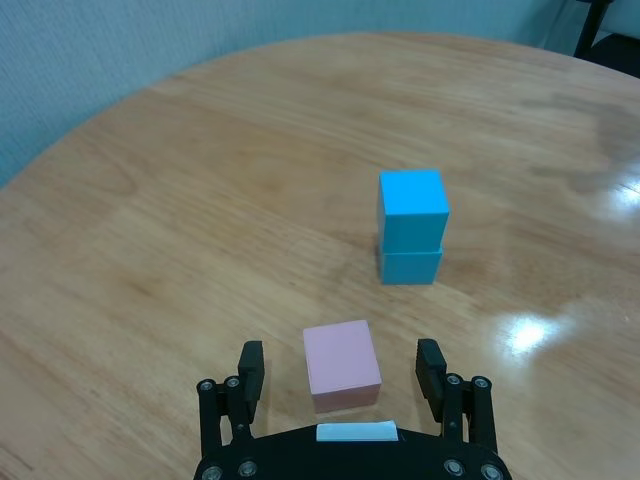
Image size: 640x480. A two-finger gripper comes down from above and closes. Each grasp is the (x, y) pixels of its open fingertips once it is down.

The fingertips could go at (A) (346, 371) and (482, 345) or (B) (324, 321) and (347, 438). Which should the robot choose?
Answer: B

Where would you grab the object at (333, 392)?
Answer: [[286, 383], [394, 363]]

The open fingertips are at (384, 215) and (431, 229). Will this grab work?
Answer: No

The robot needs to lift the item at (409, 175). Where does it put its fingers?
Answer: [[357, 235], [455, 231]]

